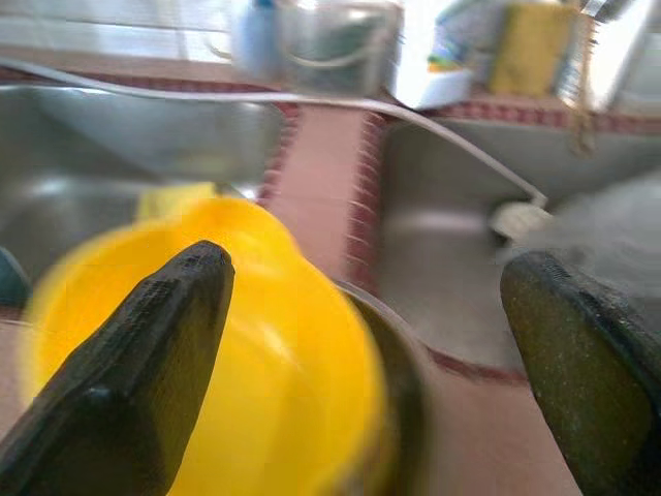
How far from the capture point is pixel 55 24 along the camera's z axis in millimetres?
528

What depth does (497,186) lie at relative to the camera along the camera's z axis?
49.3 centimetres

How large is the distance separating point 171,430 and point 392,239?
46.6 cm

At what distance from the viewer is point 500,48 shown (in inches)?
18.02

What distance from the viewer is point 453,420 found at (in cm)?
19.0

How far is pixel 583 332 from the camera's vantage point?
0.072 m

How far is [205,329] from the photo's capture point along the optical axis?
0.082m

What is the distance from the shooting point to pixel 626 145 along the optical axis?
449 mm

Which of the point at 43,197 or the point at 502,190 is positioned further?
the point at 43,197

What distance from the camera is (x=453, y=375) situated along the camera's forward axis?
207 millimetres

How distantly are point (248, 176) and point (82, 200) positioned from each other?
236mm

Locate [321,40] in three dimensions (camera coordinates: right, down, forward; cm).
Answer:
(-0.8, -19.2, 39.3)

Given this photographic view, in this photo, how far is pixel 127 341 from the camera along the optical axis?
0.061m

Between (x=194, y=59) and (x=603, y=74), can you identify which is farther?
(x=194, y=59)

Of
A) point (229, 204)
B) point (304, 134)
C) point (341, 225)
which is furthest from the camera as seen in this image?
point (304, 134)

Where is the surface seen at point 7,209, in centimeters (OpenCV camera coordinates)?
(-41.1, -4.2, 52.5)

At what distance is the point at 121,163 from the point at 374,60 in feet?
1.165

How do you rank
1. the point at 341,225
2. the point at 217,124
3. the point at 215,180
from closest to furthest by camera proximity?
the point at 341,225
the point at 217,124
the point at 215,180

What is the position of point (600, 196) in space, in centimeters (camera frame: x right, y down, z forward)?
(29.1, -4.9, 44.2)

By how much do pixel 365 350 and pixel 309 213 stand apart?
6.78 inches

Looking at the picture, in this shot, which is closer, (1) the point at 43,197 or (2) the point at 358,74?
(2) the point at 358,74

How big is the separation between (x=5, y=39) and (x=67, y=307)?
623 mm

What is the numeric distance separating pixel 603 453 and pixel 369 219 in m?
0.247
